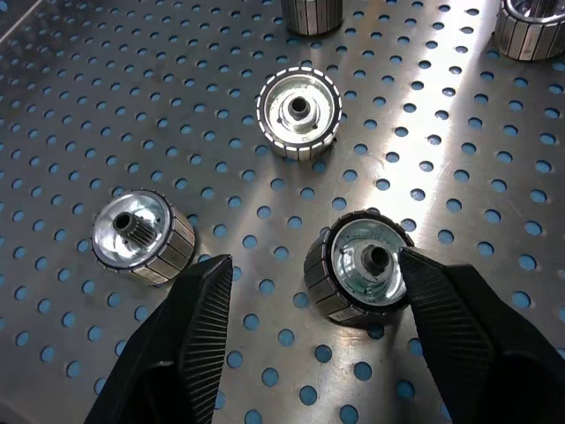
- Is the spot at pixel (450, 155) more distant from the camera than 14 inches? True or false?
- false
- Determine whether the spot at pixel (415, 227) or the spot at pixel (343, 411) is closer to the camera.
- the spot at pixel (343, 411)
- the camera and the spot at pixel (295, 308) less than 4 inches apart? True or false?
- false
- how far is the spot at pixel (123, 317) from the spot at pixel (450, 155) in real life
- 6.7 inches
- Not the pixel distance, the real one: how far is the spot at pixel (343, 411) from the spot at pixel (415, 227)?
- 3.2 inches
